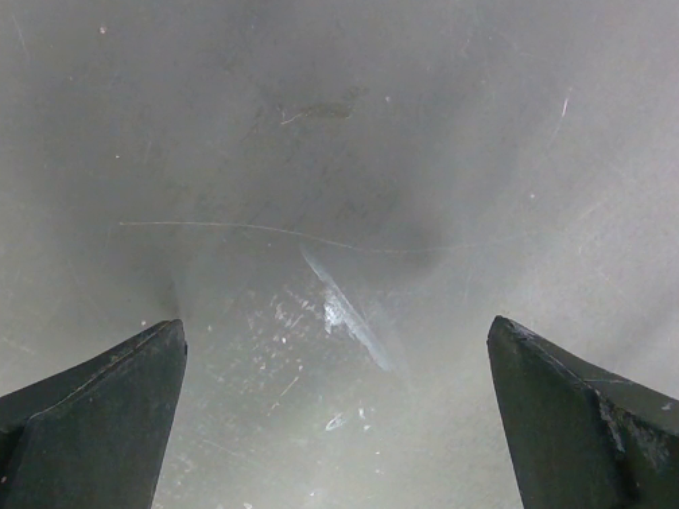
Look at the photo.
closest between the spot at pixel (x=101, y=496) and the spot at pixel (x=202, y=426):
The spot at pixel (x=101, y=496)
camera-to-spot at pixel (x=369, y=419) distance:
0.187 m
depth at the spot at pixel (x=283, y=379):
0.171 m
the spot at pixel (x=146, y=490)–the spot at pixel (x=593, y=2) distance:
0.176 m
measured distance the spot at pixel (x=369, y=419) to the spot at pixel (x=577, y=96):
0.126 m
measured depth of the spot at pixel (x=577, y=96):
0.162 m
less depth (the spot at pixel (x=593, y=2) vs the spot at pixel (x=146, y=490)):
The spot at pixel (x=146, y=490)
